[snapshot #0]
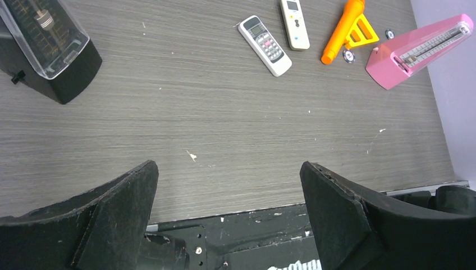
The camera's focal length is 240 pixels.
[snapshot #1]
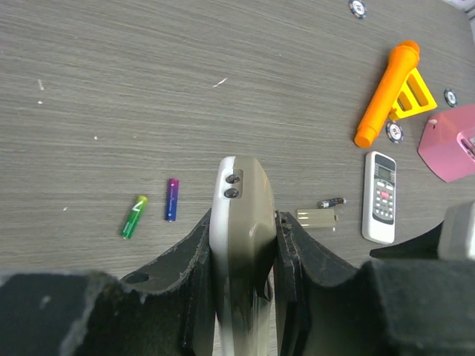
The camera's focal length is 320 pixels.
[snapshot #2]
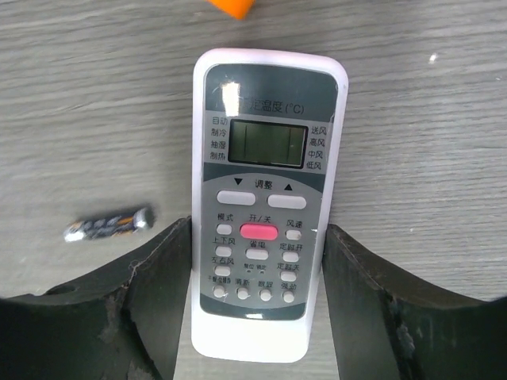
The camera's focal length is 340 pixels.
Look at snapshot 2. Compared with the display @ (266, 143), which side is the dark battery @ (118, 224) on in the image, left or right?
Left.
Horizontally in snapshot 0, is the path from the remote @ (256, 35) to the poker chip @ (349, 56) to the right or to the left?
Right.
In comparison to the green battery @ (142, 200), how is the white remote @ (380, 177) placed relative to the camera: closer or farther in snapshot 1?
Farther.
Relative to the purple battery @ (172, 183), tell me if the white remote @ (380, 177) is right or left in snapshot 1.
Right.
